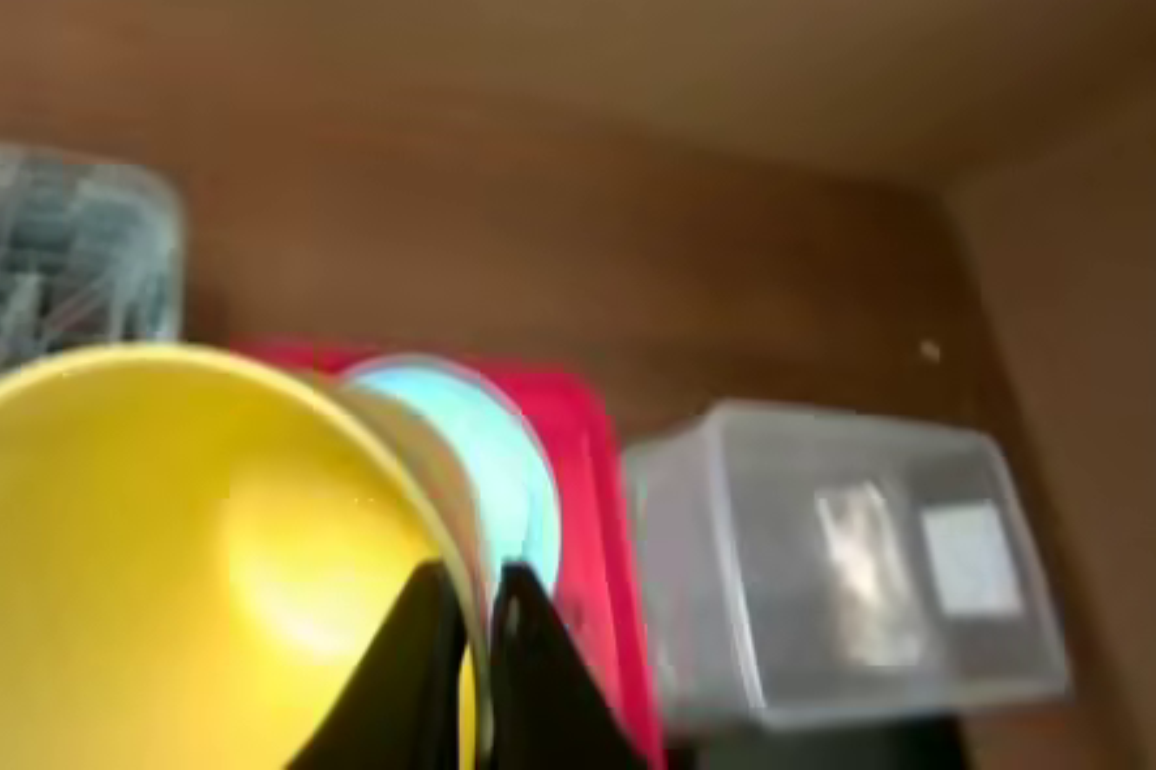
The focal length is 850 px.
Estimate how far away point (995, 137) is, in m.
0.830
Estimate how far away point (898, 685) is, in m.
0.634
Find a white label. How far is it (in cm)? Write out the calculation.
Location: (977, 578)
Opposite edges: (958, 506), (984, 616)
Apparent size = sqrt((984 - 958)^2 + (616 - 506)^2) = 113 px
Real size ≈ 8.0 cm
Depth = focal length * real size / apparent size = 850 * 8.0 / 113 = 60.2 cm
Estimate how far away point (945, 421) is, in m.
0.802
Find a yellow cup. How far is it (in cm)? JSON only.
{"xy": [142, 539], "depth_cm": 11.2}
